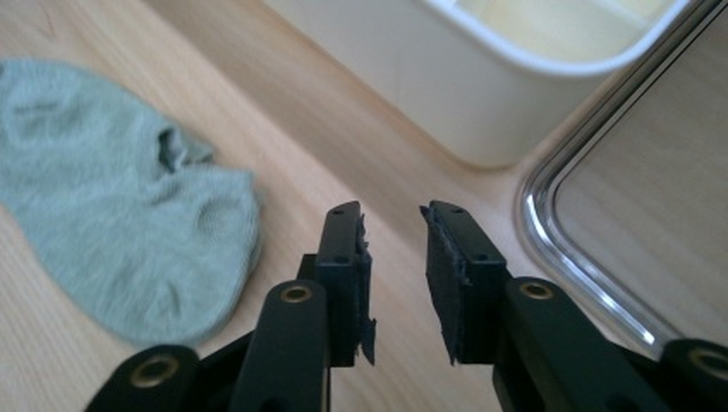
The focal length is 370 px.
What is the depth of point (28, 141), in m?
0.166
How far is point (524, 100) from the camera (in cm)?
10.6
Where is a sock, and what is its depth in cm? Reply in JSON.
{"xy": [134, 215], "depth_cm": 15.9}
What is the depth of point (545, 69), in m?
0.092
